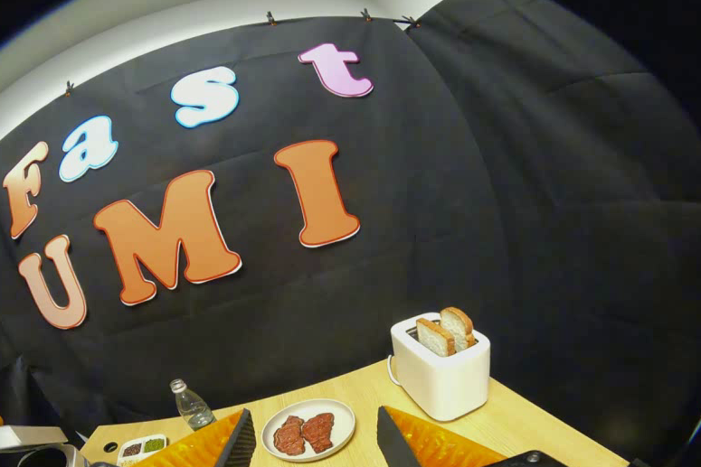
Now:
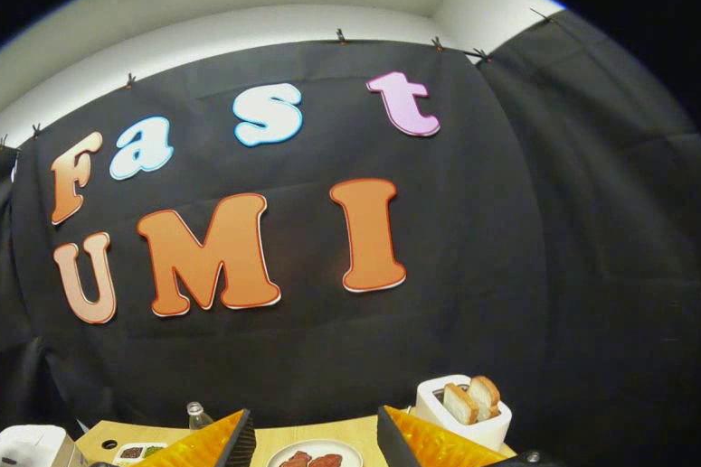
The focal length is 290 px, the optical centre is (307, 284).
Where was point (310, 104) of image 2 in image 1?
[245, 81]
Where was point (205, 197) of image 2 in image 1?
[155, 181]
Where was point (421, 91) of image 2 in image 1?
[352, 57]
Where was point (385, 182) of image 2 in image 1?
[326, 142]
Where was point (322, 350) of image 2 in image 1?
[293, 311]
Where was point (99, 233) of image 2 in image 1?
[59, 236]
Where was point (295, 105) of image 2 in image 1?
[231, 84]
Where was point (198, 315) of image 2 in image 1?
[166, 297]
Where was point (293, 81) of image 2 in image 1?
[227, 64]
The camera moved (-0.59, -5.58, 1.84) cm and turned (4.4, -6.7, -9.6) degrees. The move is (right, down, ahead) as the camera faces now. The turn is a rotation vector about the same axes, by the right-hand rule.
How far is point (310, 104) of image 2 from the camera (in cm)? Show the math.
Match in image 1: (245, 81)
Lens distortion: too large to triangulate
Depth ≈ 65.3 cm
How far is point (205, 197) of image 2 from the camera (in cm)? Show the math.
Match in image 1: (155, 181)
Lens distortion: too large to triangulate
Depth ≈ 69.0 cm
